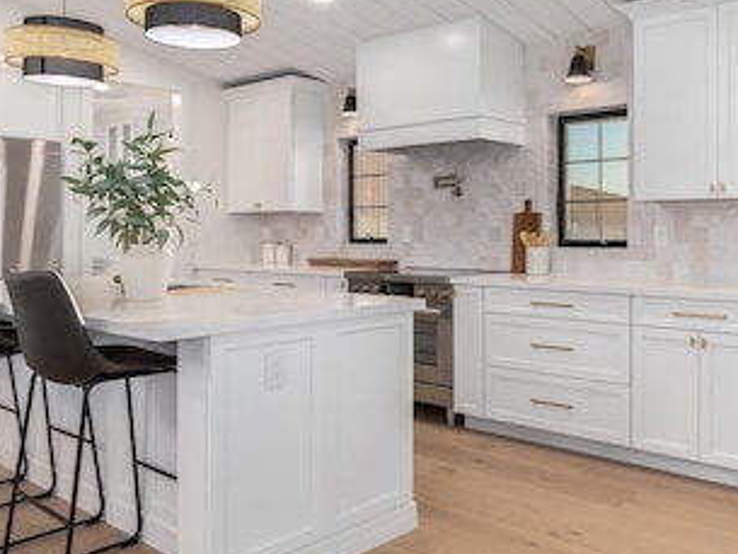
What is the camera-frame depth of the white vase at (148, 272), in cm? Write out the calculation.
Edge pixels: (145, 244), (145, 300)
Real size across the view ≈ 20.8 cm
Apparent size = 300 - 244 = 56 px
Focal length ≈ 750 px
Depth = focal length * real size / apparent size = 750 * 20.8 / 56 = 278.6 cm
